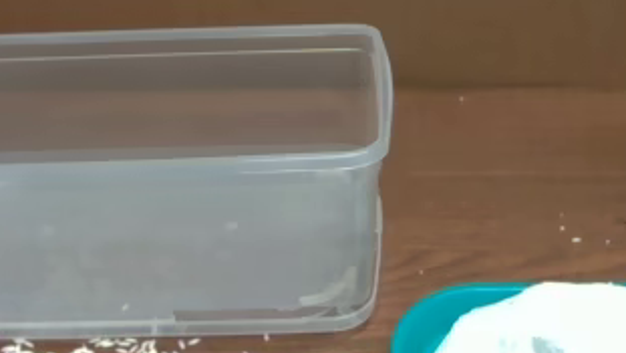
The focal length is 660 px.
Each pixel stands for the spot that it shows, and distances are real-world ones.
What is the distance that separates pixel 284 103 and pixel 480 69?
0.228m

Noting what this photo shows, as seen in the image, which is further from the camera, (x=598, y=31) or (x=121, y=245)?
(x=598, y=31)

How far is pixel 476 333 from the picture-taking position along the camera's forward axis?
0.988 feet

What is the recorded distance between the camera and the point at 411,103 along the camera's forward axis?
57.9 cm

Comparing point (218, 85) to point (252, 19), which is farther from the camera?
point (252, 19)

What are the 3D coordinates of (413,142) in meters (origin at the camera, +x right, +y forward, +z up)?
(0.081, 0.517, 0.027)

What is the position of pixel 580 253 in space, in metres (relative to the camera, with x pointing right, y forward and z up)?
(0.161, 0.379, -0.046)

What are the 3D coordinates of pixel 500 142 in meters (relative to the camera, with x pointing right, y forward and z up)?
(0.149, 0.507, 0.027)

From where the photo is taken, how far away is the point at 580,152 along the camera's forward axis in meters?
0.482

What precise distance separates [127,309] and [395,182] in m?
0.204

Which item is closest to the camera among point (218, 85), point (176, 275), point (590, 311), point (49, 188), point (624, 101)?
point (590, 311)

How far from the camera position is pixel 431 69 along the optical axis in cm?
60.1

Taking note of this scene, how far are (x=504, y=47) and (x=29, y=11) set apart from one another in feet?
1.445

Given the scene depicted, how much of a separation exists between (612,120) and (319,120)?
0.254 metres

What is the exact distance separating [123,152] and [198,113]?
6.8 cm

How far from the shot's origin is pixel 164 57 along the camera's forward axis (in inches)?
17.63

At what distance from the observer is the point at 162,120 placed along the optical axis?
47.3 cm

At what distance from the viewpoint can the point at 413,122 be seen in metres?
0.546

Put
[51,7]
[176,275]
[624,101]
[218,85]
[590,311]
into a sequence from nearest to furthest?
[590,311], [176,275], [218,85], [624,101], [51,7]

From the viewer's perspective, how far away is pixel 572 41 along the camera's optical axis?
1.863 ft

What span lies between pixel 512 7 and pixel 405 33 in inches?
3.80

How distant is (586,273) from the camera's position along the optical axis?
1.189 ft

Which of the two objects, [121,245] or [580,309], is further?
[121,245]
